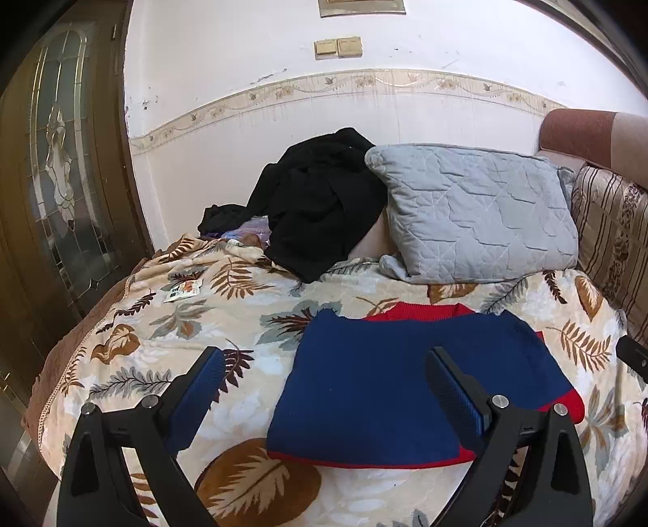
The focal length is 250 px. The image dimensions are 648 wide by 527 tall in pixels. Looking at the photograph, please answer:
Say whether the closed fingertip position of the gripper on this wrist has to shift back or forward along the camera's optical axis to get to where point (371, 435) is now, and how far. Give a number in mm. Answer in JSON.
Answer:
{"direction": "forward", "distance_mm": 94}

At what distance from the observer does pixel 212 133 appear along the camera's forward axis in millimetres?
841

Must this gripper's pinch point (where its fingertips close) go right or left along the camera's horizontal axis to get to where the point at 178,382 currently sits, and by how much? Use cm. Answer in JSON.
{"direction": "left", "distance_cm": 5.5}

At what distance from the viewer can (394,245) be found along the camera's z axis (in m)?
0.599

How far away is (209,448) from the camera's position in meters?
0.224

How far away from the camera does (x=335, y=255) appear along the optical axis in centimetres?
60.3

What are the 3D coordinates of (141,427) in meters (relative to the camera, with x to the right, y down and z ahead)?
(-0.056, 0.046, 0.051)

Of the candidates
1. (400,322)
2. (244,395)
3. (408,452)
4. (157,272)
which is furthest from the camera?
(157,272)

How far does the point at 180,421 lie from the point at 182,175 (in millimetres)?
1204

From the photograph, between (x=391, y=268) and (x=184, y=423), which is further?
(x=391, y=268)

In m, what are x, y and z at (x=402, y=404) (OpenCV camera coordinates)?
(0.092, 0.146, 0.253)

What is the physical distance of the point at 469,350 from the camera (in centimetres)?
30.5

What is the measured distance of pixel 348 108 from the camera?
728 mm

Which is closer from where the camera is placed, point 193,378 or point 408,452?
point 193,378

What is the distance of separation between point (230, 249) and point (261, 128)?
0.530m

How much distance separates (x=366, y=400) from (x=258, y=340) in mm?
213

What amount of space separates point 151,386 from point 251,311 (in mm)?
245

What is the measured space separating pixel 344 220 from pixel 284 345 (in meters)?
0.338

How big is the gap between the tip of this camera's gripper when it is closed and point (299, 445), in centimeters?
16.6

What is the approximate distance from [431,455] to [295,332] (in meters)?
0.287

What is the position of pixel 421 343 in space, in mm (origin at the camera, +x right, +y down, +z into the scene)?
(145, 96, 337)

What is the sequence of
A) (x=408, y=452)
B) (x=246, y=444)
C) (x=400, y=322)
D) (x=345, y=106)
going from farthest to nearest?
(x=345, y=106) → (x=400, y=322) → (x=246, y=444) → (x=408, y=452)

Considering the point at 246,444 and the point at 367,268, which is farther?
the point at 367,268

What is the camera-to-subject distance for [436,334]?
35.0 centimetres

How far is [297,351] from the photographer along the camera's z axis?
1.093 feet

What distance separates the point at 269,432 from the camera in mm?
227

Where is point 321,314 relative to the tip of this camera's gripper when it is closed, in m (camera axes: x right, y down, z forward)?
(-0.002, 0.025, 0.283)
